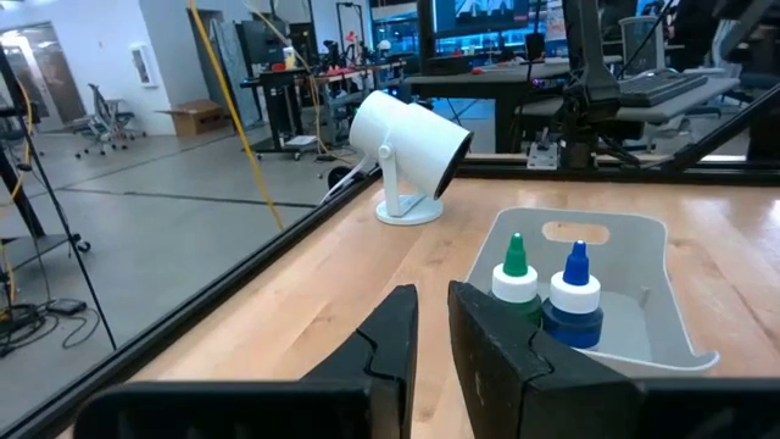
gripper left or right of the green-topped bottle @ (x=514, y=274)?

Left.

Please state how far the green-topped bottle @ (x=514, y=274) has to travel left/right, up/down and forward/back, in directions relative to the camera, to get to the blue-topped bottle @ (x=573, y=293). Give it in cm.

3.0 cm to the right / 0.9 cm down / 1.5 cm back.

